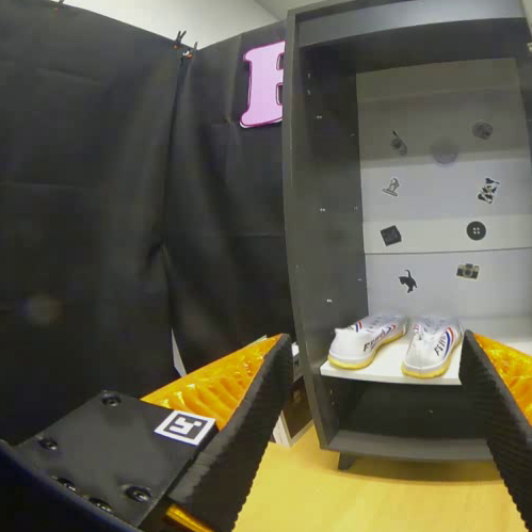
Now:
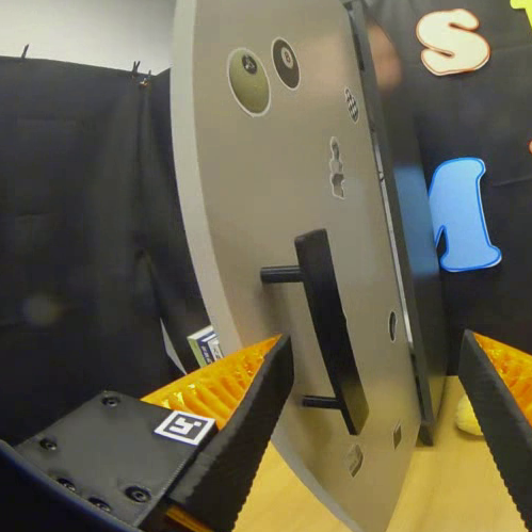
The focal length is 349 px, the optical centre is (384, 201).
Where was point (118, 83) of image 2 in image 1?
[158, 50]
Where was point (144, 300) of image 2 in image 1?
[156, 299]
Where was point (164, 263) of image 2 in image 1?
[186, 261]
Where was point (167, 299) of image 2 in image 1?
[182, 301]
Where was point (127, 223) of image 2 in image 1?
[147, 209]
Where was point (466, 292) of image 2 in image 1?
out of view
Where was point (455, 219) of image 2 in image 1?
out of view
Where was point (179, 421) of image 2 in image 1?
on the gripper
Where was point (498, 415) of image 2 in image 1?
on the gripper
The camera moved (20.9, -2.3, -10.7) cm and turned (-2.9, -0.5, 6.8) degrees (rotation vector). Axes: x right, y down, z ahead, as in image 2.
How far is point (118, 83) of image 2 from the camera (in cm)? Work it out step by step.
Match in image 1: (158, 50)
Lens distortion: too large to triangulate
Estimated depth ≈ 102.7 cm
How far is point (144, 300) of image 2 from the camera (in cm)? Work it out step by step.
Match in image 1: (156, 299)
Lens distortion: too large to triangulate
Estimated depth ≈ 96.6 cm
